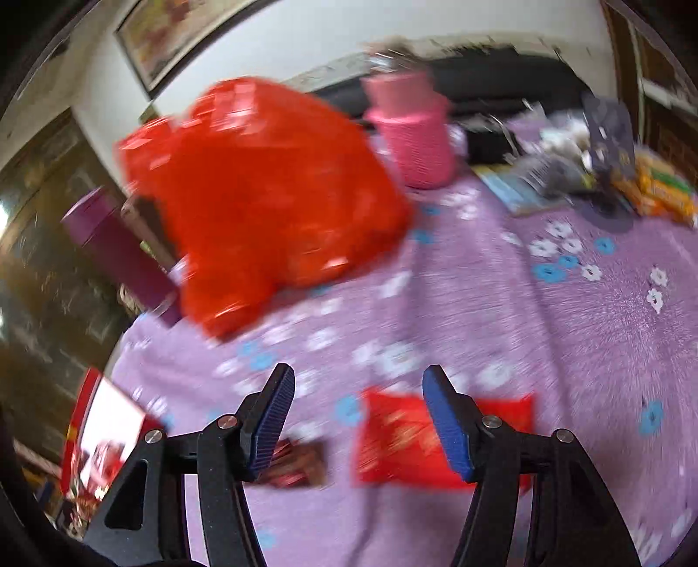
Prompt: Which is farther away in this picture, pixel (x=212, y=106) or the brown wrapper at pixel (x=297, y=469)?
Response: Pixel (x=212, y=106)

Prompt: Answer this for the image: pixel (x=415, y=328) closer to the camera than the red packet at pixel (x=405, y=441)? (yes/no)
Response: No

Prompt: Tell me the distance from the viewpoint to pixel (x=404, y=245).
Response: About 236 millimeters

